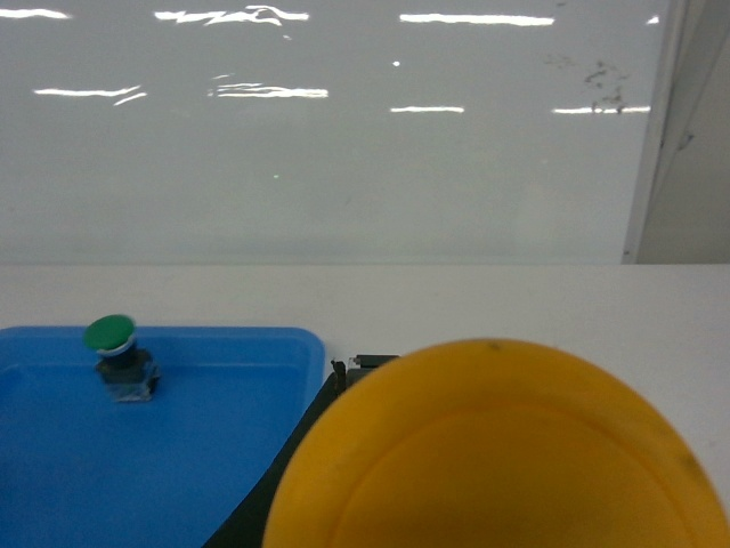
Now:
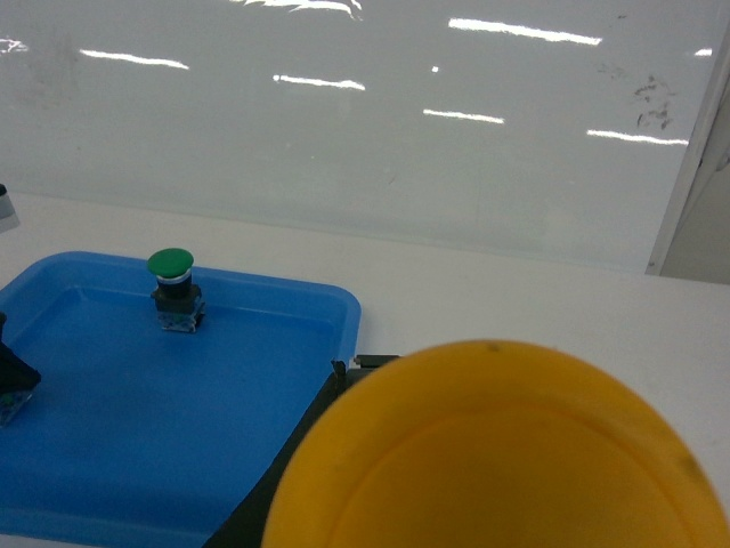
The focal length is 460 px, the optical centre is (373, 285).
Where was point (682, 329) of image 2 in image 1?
[665, 319]
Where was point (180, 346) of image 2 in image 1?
[135, 418]
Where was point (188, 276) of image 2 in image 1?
[132, 343]
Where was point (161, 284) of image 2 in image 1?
[104, 357]
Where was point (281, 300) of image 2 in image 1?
[240, 351]
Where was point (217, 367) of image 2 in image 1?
[176, 436]
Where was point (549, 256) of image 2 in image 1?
[521, 257]
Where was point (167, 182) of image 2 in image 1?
[112, 232]
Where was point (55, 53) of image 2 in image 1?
out of view
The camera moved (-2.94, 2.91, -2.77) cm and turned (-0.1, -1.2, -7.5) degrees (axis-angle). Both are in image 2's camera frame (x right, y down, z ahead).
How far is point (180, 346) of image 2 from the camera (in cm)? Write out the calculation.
Same point in image 1: (135, 418)
Lens distortion: small
With the camera's turn undone = (135, 418) rotated by (0.1, 1.2, 7.5) degrees = (132, 384)
Shift in x = 132 - 180 = -48 px
Pixels from centre = 132 - 373 = -241 px
Depth = (focal length · move right - pixels from centre · move ahead) / shift = (460 · (-2.94) - (-241) · (-2.77)) / (-48) = (-1352.4 - 667.57) / (-48) = -2019.97 / (-48) = 42.1 cm
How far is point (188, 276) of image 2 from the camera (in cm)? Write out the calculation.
Same point in image 1: (132, 343)
Lens distortion: small
With the camera's turn undone = (132, 343) rotated by (0.1, 1.2, 7.5) degrees = (139, 311)
Shift in x = 139 - 188 = -49 px
Pixels from centre = 139 - 373 = -234 px
Depth = (focal length · move right - pixels from centre · move ahead) / shift = (460 · (-2.94) - (-234) · (-2.77)) / (-49) = (-1352.4 - 648.18) / (-49) = -2000.58 / (-49) = 40.8 cm
